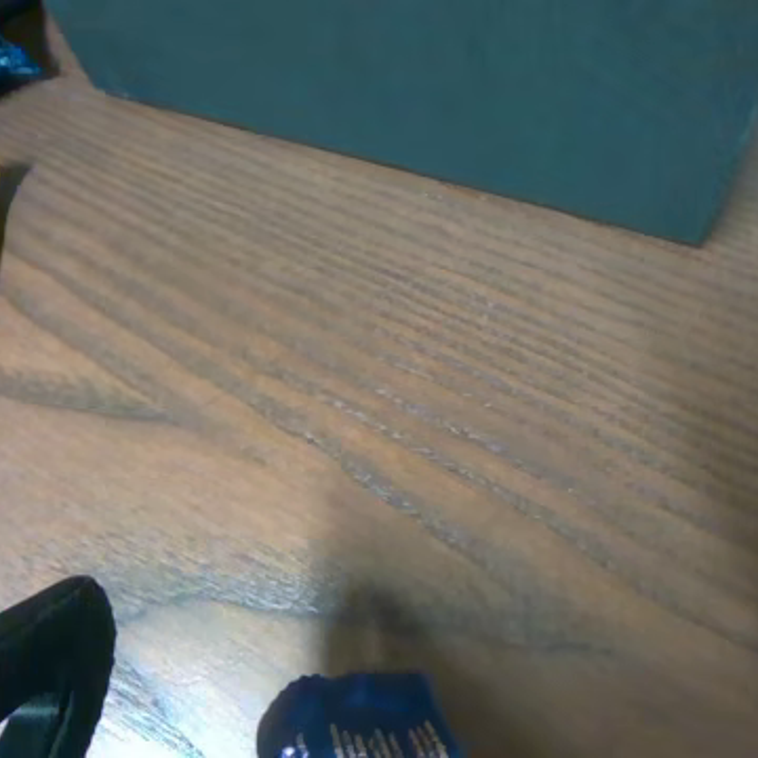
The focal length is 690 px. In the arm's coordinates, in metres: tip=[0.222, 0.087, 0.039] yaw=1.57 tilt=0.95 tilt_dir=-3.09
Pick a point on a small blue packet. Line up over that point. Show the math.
Small blue packet: at (361, 714)
Going straight down, the gripper lands at: (452, 670)
Error right in the image ~ -0.015 m
Error up in the image ~ -0.009 m
Image right, in the arm's axes = (cos(yaw), sin(yaw)) = (cos(1.57), sin(1.57)) = (0.001, 1.000)
Image up, in the arm's axes = (-sin(yaw), cos(yaw)) = (-1.000, 0.001)
Move = error right * image right + error up * image up = -0.015 * (0.001, 1.000) + (-0.009) * (-1.000, 0.001) = (0.009, -0.015) m
New position = tip + move = (0.222, 0.087) + (0.009, -0.015) = (0.231, 0.072) m
Distance to move = sqrt(0.009**2 + (-0.015)**2) = 0.017 m
Already lined up (within 0.02 m)? 0.017 < 0.02, so yes
